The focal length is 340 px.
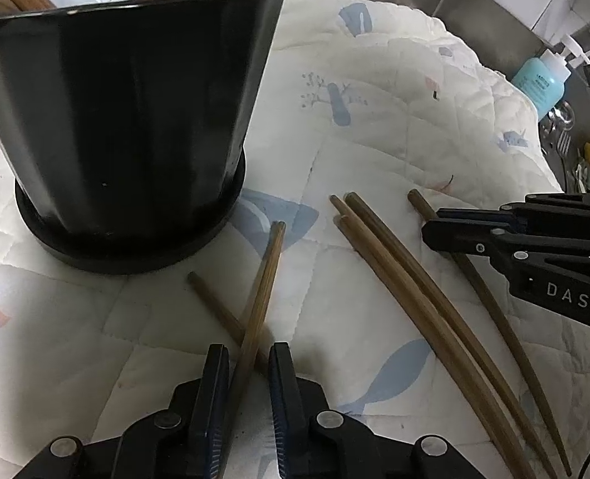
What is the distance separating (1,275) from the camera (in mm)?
108

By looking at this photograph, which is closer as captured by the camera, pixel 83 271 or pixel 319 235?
pixel 83 271

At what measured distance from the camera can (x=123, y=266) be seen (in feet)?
0.408

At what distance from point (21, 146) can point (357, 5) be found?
13.20 inches

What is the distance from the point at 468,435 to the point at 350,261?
0.373 feet

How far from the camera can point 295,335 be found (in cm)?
14.1

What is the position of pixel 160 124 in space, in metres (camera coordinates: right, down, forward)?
(-0.034, -0.030, 0.080)

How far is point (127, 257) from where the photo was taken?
0.400ft

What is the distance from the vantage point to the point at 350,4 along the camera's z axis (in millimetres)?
284

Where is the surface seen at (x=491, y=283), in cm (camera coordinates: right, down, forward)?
(12.9, 2.6, 19.7)

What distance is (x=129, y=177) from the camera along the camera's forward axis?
91 millimetres

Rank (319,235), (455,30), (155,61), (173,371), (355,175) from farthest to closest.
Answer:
(455,30) > (355,175) > (319,235) > (173,371) > (155,61)

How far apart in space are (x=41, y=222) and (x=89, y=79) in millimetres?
85

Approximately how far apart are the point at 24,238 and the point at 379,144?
21.8 cm

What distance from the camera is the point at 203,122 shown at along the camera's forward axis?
0.090 m

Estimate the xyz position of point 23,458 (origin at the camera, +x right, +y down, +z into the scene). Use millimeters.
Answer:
(-100, 82, 78)

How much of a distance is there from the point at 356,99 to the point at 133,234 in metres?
0.197

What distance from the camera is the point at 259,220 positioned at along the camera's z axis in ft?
0.538

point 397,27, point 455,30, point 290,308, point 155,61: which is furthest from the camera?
point 455,30

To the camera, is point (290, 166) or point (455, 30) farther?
point (455, 30)

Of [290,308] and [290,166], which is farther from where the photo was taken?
[290,166]

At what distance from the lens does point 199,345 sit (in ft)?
0.414

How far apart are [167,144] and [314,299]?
9.5 cm
